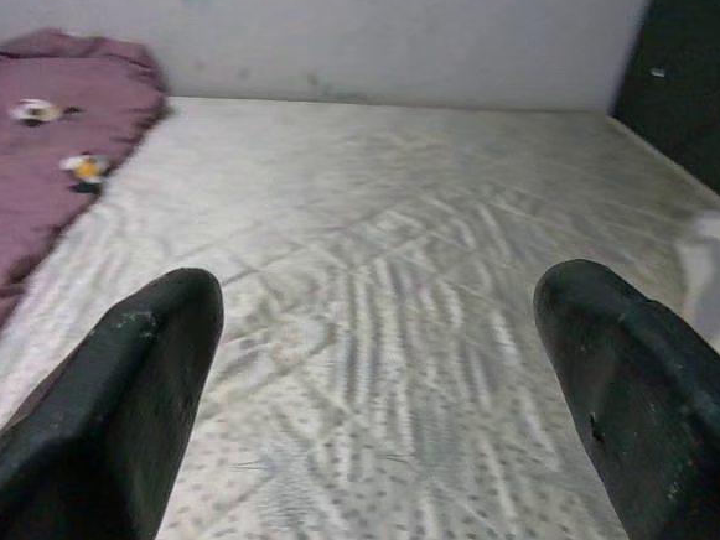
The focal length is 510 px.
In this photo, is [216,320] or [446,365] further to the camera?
[446,365]

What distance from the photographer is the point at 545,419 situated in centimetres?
54.5

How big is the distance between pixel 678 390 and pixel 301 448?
1.555 ft

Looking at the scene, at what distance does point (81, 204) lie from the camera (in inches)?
32.66

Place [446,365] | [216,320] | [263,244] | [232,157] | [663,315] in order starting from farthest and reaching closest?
[232,157] > [263,244] > [446,365] > [216,320] > [663,315]

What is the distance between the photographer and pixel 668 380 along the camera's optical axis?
64 millimetres

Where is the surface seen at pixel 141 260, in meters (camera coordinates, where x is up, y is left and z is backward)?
(0.013, 0.319, -0.725)

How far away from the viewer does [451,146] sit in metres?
1.122

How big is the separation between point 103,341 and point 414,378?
533 mm

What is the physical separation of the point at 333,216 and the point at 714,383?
0.805 meters

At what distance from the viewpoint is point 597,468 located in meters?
0.082

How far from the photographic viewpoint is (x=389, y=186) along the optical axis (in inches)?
37.50

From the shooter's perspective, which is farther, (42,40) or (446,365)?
(42,40)

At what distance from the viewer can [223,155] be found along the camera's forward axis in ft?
3.336

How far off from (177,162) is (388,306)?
56.3 cm

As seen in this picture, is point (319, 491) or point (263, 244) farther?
point (263, 244)

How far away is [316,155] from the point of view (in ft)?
3.424

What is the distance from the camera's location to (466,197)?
0.939 meters

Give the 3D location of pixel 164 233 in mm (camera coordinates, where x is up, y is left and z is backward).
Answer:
(58, 309, -784)

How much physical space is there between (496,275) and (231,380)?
0.412 meters

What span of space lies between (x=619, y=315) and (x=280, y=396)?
1.657ft

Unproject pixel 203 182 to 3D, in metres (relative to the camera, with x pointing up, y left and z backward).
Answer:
(0.162, 0.290, -0.923)

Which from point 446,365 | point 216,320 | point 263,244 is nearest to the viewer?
point 216,320
